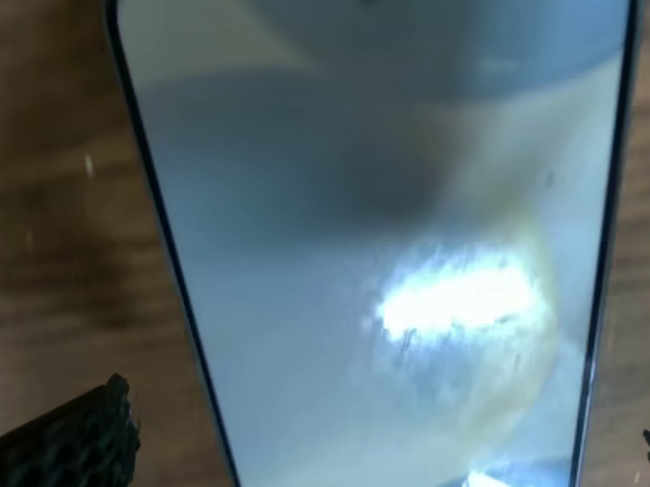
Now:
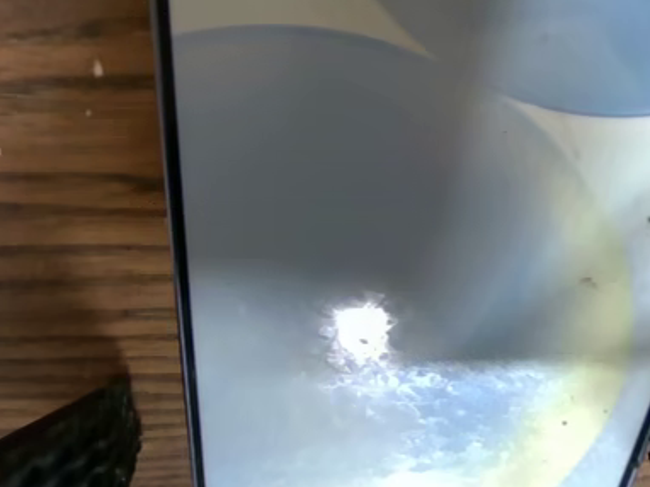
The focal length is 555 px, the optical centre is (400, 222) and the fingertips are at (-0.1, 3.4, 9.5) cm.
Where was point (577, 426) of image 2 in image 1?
[529, 360]
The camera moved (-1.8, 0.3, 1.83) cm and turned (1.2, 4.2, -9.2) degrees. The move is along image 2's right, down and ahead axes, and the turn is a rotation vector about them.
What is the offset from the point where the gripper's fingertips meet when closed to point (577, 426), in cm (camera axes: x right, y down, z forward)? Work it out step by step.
Match in image 1: (529, 360)
Lens distortion: small
Without the rotation = (529, 360) rotated by (-1.2, -4.2, 9.2) degrees = (463, 386)
Disparity in x = 463 - 577 = -114 px
Pixels from centre = 463 - 400 = 63 px
Depth = (focal length × move right - pixels from centre × move ahead) / disparity = (555 × (-1.8) - 63 × 1.83) / (-114) = (-999 - 115.29) / (-114) = -1114.29 / (-114) = 9.8 cm
Right of the camera = (x - centre x) × depth / focal length = (577 - 400) × 9.8 / 555 = 3.1 cm
Down from the camera = (y - centre y) × depth / focal length = (426 - 222) × 9.8 / 555 = 3.6 cm
From the fingertips = (right, down, depth) - fingertips = (3.1, 3.6, 9.8) - (-0.1, 3.4, 9.5) = (3.2, 0.2, 0.3) cm
Between the fingers? maybe
